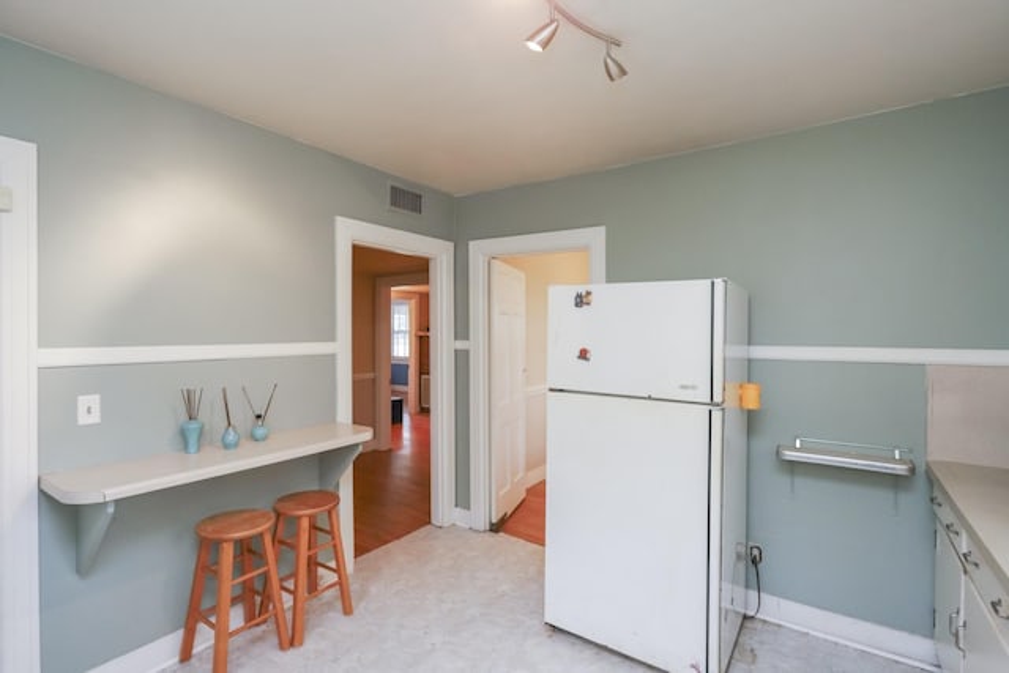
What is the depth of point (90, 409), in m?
1.854
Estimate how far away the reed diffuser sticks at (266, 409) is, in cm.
236.9
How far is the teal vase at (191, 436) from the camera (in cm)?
205.1
